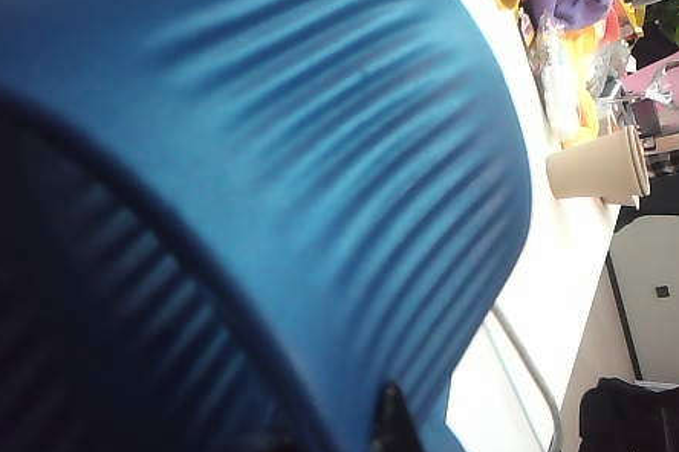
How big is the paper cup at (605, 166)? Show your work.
Physical size ≈ 10.1 cm
Edges: (550, 178), (643, 159)
Apparent size = √((643 − 550)² + (178 − 159)²) = 95 px
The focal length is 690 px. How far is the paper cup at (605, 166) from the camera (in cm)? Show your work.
Depth = focal length × physical size ÷ apparent size = 690 × 10.1 ÷ 95 = 73.4 cm
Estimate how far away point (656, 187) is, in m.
3.31
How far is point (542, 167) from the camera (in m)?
0.76
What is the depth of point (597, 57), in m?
1.03
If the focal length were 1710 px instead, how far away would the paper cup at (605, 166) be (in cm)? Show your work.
Depth = focal length × physical size ÷ apparent size = 1710 × 10.1 ÷ 95 = 181.8 cm
